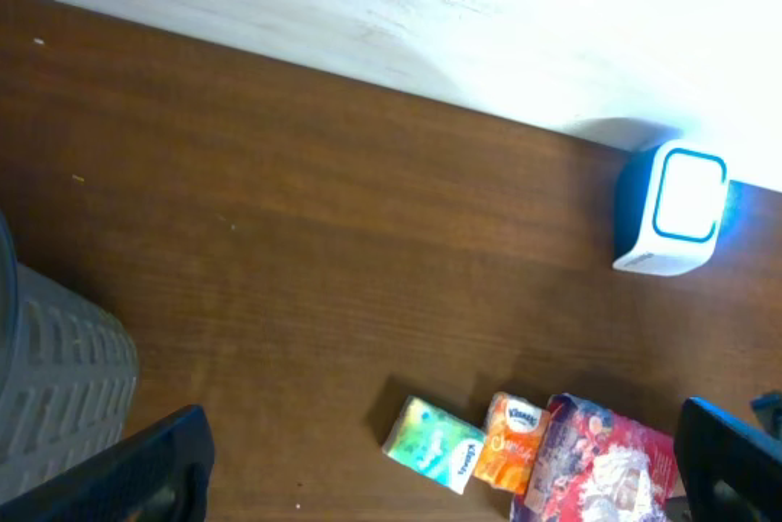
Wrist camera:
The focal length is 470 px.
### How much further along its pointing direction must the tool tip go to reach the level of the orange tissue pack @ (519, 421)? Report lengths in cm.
24.6

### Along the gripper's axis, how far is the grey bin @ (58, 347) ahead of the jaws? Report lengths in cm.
10.9

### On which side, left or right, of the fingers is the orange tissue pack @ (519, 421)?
right

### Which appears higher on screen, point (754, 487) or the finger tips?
the finger tips

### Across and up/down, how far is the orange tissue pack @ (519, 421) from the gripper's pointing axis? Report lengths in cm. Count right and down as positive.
(6.4, 24.2)

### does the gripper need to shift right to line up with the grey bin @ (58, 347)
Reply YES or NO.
NO

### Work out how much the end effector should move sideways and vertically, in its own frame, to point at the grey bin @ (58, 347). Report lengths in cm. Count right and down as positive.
(-18.4, 6.1)

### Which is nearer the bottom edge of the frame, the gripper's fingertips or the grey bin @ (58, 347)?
the gripper's fingertips

